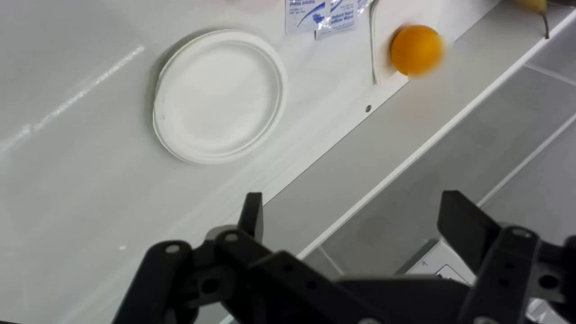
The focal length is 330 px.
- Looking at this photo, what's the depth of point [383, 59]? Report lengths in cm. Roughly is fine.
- 47 centimetres
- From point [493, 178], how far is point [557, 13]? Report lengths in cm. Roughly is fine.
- 29 centimetres
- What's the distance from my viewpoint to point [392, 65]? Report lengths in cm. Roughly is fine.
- 49 centimetres
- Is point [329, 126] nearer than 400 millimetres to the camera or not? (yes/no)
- no
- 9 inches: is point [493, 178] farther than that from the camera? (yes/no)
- yes
